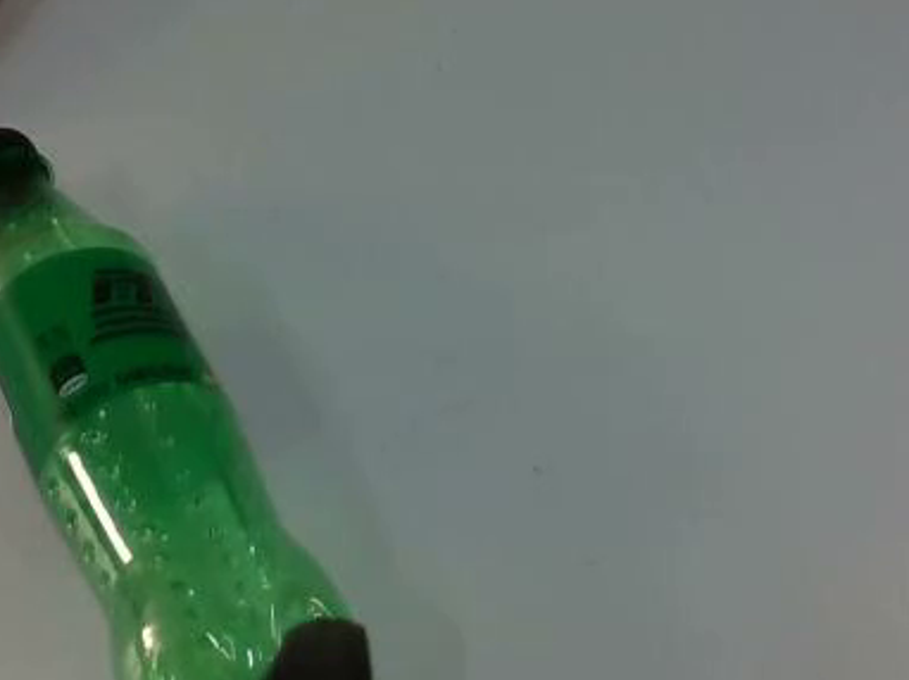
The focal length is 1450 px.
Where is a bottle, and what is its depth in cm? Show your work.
Location: (129, 433)
Opposite edges: (37, 478), (215, 378)
Apparent size = √((215 − 37)² + (478 − 378)²) = 204 px
Real size ≈ 5.7 cm
Depth = focal length × real size ÷ apparent size = 1450 × 5.7 ÷ 204 = 40.5 cm
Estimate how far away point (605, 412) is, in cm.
47.4
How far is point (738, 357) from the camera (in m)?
0.49
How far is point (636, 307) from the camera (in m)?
0.50
